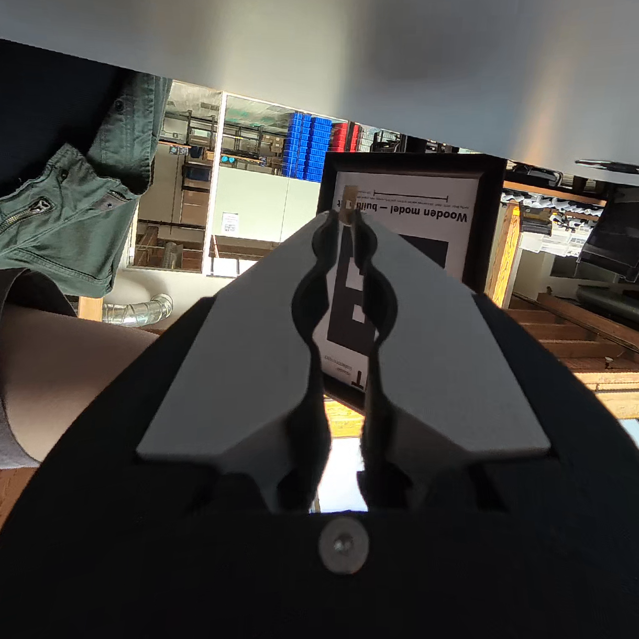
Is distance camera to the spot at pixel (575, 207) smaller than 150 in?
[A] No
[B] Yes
[B] Yes
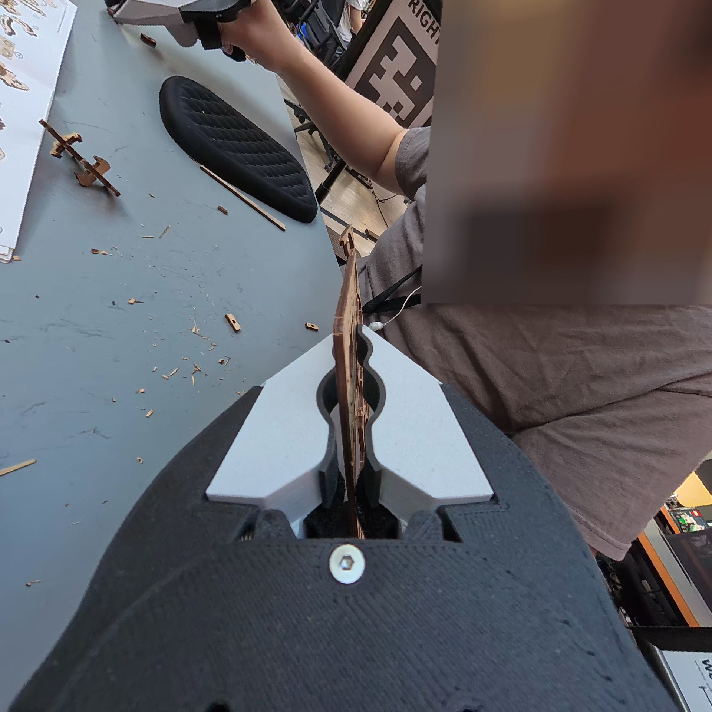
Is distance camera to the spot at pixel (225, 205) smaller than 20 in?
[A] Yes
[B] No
[A] Yes
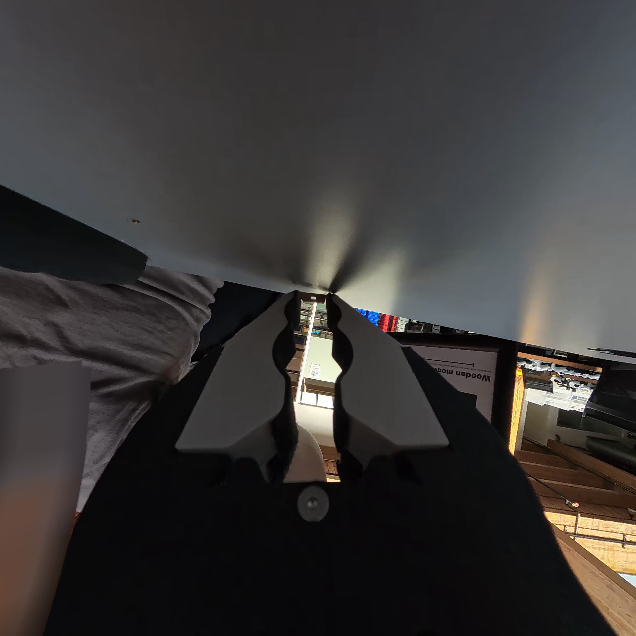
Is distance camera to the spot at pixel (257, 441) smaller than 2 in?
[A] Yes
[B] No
[B] No
